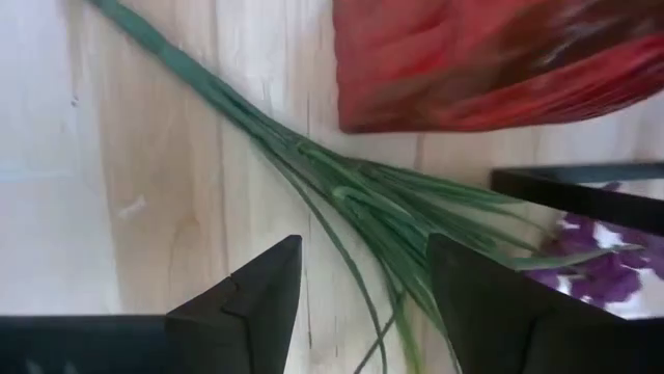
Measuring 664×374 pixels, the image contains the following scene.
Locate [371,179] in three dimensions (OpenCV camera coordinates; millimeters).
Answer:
(15, -4, 133)

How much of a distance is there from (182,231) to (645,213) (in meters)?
0.149

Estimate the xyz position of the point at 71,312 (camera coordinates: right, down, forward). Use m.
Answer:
(-0.084, 0.039, 0.106)

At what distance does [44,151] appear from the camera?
9.6cm

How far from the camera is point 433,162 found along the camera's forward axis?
14.7 centimetres

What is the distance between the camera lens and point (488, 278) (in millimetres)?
74

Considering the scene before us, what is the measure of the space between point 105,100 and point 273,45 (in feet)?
0.178

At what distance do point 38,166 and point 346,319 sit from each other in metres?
0.121

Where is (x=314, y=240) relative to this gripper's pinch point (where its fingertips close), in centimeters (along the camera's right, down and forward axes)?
(-1.8, 0.2, 2.4)

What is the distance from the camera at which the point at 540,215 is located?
17.4 cm

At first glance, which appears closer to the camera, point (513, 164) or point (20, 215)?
point (20, 215)

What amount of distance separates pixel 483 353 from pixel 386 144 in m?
0.083

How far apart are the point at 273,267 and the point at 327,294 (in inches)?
2.63

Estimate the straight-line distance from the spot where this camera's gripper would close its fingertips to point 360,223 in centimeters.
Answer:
2.7

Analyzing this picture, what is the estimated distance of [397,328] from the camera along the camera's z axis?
0.158m

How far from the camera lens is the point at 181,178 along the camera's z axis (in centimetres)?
11.1

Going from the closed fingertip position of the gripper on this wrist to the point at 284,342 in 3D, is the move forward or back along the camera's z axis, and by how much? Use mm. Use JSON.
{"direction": "back", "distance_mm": 25}

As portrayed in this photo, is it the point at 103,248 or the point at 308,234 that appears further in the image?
the point at 308,234

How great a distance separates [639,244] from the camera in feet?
0.541

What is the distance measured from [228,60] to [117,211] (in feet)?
0.195

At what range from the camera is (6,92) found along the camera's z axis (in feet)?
0.296

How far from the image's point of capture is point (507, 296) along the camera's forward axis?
66 mm

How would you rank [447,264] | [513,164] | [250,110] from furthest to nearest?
[513,164] > [250,110] > [447,264]

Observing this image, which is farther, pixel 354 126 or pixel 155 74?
pixel 354 126

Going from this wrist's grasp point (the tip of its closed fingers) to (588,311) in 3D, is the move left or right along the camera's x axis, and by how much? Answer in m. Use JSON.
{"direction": "right", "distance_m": 0.035}

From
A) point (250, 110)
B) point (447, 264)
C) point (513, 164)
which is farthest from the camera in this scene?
point (513, 164)

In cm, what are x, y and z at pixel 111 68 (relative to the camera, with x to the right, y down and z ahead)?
(-6.5, -3.5, 9.8)
